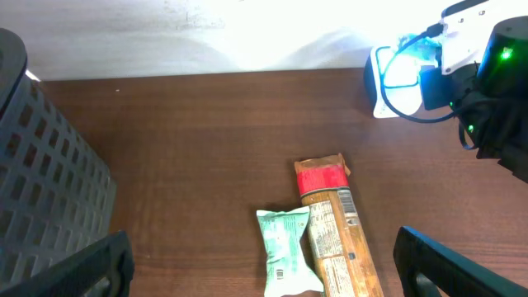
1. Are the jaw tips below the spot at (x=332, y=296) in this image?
No.
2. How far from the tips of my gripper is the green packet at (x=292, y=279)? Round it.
Right now, the green packet at (x=292, y=279) is 33 centimetres from the gripper tips.
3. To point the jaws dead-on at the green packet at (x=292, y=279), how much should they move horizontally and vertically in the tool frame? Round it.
Aligning the claw with the green packet at (x=292, y=279) in the gripper's frame takes 4 centimetres right and 26 centimetres down.
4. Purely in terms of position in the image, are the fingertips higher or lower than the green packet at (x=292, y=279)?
In the image, the fingertips appear higher than the green packet at (x=292, y=279).
